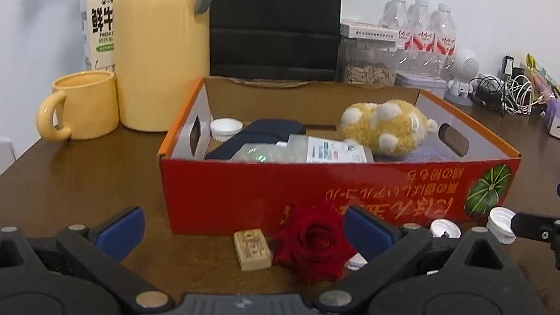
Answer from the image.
Nudge the mug a little rightward in the picture: are the small white cap at pixel <499, 224> and the mug then further apart or closer together? Format: JSON
Answer:
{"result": "closer together"}
If the image were rotated by two quarter turns, would the mug sit on the right or left? Format: JSON
Answer:
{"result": "right"}
If someone denied that the mug is farther from the camera than the small white cap at pixel <499, 224>, would they be right or wrong? Format: JSON
Answer:
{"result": "wrong"}
If the aim is to nudge the white bottle cap at pixel <440, 228> so it ends up nearer the small block at pixel <252, 249>, should the gripper contact the white bottle cap at pixel <440, 228> on its right or left side from the camera's perspective? Format: JSON
Answer:
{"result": "right"}
Which image direction, left or right, takes a centred tool away from the small white cap at pixel <499, 224>? Format: JSON
Answer:
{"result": "left"}
Which would use up more space in a suitcase: the mug or the small block at pixel <252, 249>? Format: JSON
Answer:
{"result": "the mug"}
